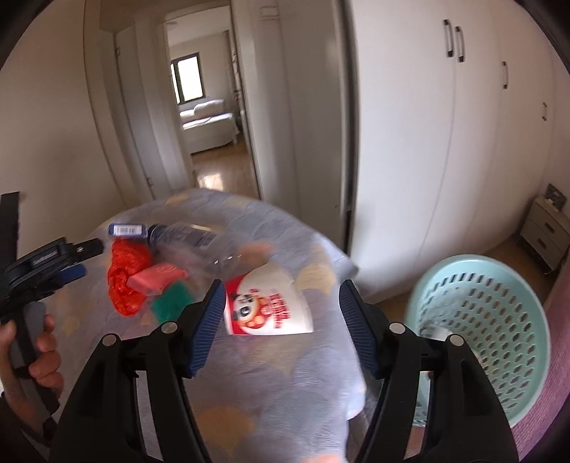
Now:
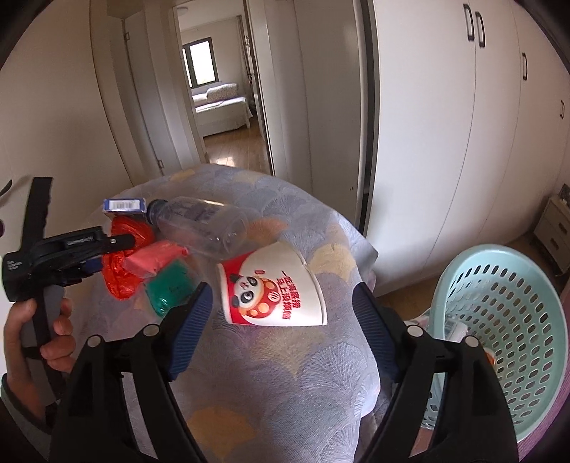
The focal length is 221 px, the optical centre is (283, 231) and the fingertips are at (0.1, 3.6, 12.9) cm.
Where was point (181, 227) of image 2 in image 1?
[180, 251]
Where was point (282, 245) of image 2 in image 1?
[272, 266]
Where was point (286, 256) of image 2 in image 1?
[276, 275]
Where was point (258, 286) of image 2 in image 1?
[253, 302]
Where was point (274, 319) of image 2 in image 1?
[268, 329]
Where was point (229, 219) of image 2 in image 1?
[224, 244]
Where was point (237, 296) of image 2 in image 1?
[236, 311]
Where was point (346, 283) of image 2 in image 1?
[328, 297]
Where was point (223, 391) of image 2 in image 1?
[227, 392]
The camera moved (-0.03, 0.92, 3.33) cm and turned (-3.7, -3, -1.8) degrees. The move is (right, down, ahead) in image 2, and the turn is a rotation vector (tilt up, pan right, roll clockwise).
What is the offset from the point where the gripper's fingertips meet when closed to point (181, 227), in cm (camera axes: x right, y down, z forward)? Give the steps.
In image 1: (180, 251)
Lens distortion: too large to triangulate
Depth ≈ 22.3 cm
Right of the camera ≈ -11.2 cm
Down from the camera ≈ -0.4 cm
From the fingertips = (right, down, depth) − fingertips = (-11.2, -0.4, 22.3) − (0.1, 3.6, 12.9) = (-11.3, -4.0, 9.4) cm
Would the fingertips close on that exact spot? no
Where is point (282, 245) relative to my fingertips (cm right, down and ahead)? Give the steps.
In image 1: (272, 266)
Lens distortion: small
Without the rotation = (272, 266) rotated by (3.7, 3, 1.8) degrees = (283, 251)
Shift in y = 251 − 245 = 6 px, too small to triangulate
Depth ≈ 20.5 cm
Right of the camera = (x − centre x) × depth ÷ focal length = (282 − 283) × 20.5 ÷ 221 = -0.1 cm
Down from the camera = (y − centre y) × depth ÷ focal length = (245 − 231) × 20.5 ÷ 221 = 1.3 cm
From the fingertips = (right, down, depth) − fingertips = (-0.1, 1.3, 20.5) − (0.1, 3.6, 12.9) = (-0.2, -2.3, 7.6) cm
Would the fingertips close on that exact spot? no
